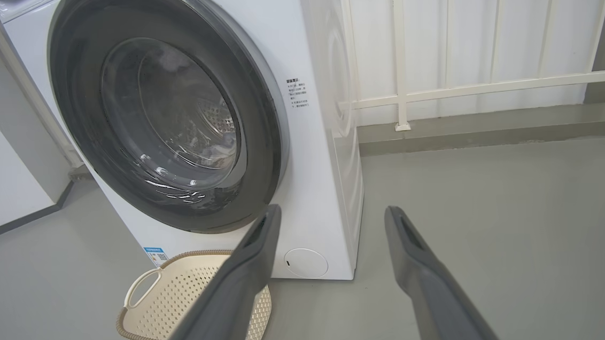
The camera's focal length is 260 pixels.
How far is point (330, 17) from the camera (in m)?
0.522
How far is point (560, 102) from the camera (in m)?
1.132
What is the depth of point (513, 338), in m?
0.447
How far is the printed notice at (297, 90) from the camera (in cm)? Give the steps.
True span ≈ 4.5 cm
Edges: (295, 77), (300, 106)
Span in pixels = √((300 − 295)² + (106 − 77)²) = 29 px
Distance from the camera = focal length × true span / span in pixels = 260 × 4.5 / 29 = 40.3 cm
